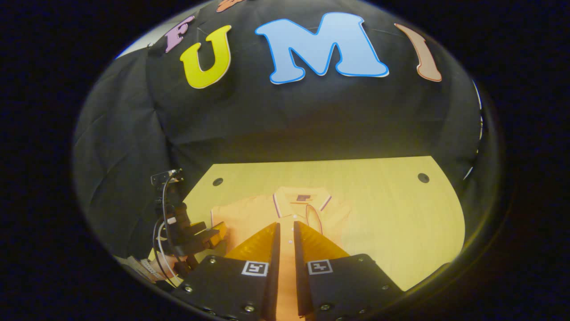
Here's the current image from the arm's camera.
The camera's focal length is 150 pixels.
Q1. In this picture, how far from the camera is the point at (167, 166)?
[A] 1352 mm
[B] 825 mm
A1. B

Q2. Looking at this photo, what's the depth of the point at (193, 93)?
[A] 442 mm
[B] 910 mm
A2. A

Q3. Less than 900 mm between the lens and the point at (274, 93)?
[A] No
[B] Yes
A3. B

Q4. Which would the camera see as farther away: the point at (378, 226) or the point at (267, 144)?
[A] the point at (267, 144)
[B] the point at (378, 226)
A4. A

